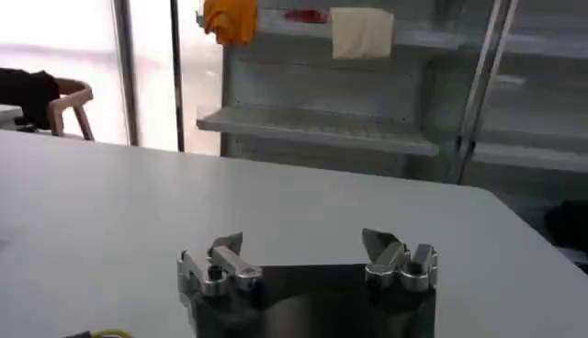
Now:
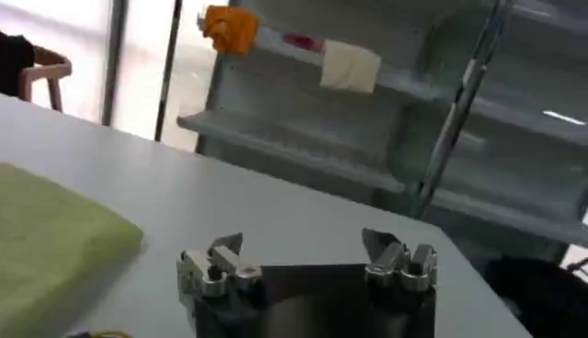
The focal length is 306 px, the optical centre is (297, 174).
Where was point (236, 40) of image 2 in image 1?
[238, 30]
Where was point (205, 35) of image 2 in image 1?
[207, 31]
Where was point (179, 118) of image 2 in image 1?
[198, 121]
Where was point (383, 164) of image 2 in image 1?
[414, 129]
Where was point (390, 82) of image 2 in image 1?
[407, 39]
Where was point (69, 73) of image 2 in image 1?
[91, 97]
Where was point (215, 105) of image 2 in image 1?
[231, 100]
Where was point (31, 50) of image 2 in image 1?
[53, 82]
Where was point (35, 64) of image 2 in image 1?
[60, 95]
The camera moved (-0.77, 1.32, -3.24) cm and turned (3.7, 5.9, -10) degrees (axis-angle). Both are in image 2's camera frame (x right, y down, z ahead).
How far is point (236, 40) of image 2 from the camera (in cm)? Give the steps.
Match in image 1: (238, 30)
Lens distortion: small
Without the rotation = (238, 30) rotated by (-3.7, -5.9, 10) degrees = (231, 40)
Shift in x = 231 - 236 = -5 px, too small to triangulate
Depth ≈ 105.8 cm
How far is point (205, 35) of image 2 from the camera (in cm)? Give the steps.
Match in image 1: (207, 31)
Lens distortion: small
Without the rotation = (207, 31) rotated by (-3.7, -5.9, 10) degrees = (200, 34)
Shift in x = 200 - 205 = -5 px, too small to triangulate
Depth ≈ 108.1 cm
